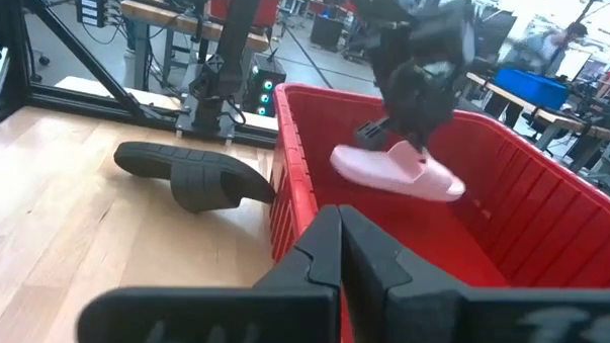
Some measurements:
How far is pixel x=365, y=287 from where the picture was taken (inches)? approx. 2.7 in
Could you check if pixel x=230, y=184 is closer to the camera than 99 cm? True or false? true
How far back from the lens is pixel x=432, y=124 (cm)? approx. 44.9 cm
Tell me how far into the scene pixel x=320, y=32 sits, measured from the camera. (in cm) approx. 601.2 cm
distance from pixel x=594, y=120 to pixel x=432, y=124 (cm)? approx. 404.6 cm
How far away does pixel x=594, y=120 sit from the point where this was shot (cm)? approx. 334.6 cm
